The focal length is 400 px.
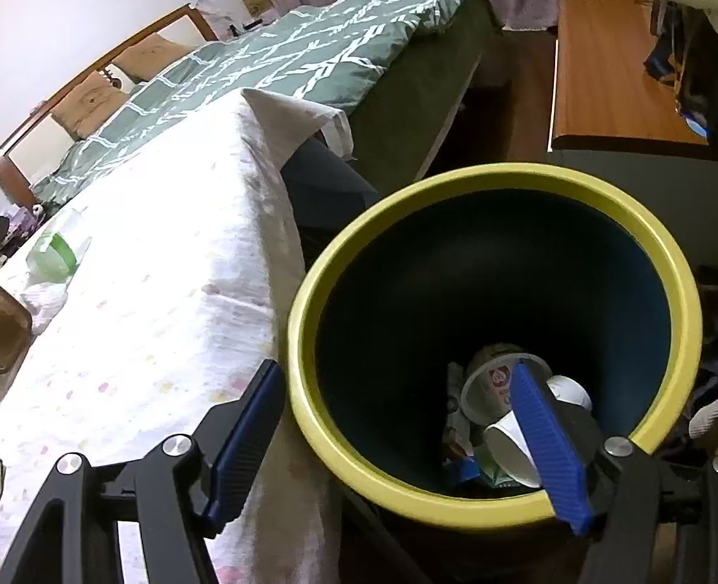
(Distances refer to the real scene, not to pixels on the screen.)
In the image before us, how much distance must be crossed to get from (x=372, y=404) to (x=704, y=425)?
0.381m

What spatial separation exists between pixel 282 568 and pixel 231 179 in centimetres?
25.9

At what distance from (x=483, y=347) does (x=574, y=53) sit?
644 millimetres

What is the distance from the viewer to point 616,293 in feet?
0.744

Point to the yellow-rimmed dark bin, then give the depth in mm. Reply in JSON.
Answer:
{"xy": [335, 257], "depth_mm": 264}

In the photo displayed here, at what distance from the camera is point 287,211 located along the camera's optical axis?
0.362 m

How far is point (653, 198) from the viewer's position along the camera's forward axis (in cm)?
43.6

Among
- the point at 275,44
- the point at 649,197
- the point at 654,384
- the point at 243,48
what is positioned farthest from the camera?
the point at 243,48

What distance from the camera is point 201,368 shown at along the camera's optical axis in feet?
0.580

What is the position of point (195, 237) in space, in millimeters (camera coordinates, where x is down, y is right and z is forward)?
(-36, -111, 252)

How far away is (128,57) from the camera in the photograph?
6.534 ft

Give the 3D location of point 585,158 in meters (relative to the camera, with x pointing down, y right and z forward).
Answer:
(-0.179, 0.303, 0.451)

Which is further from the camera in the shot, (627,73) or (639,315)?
(627,73)

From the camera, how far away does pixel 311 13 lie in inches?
68.93

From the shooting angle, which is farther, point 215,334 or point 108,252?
point 108,252

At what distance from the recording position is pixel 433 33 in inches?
42.77

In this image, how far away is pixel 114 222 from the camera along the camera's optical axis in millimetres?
348

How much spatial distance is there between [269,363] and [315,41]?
4.916 feet
